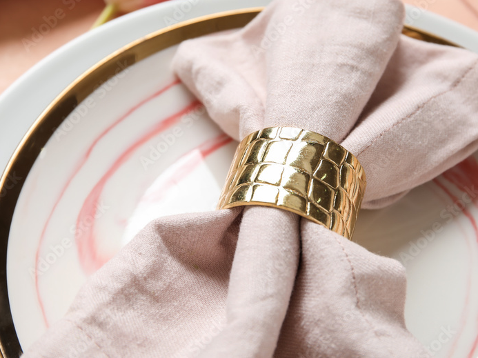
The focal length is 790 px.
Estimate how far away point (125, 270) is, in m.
0.250
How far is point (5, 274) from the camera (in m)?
0.267
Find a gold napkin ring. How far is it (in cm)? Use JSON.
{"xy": [297, 177], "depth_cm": 25.5}
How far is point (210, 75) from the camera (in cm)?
29.9
